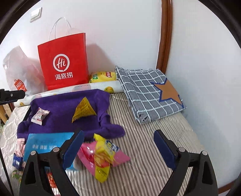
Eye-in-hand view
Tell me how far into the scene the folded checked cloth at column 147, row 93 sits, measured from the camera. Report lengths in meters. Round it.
I'd say 0.37 m.
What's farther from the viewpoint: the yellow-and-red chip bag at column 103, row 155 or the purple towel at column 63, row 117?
The farther one is the purple towel.
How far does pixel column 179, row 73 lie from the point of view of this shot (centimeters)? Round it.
Somewhere near 42 cm.
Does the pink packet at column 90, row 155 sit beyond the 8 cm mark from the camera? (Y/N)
Y
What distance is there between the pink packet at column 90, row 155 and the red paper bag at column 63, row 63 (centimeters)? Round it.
It's about 37 cm.
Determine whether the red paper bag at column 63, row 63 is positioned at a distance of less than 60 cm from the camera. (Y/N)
Y
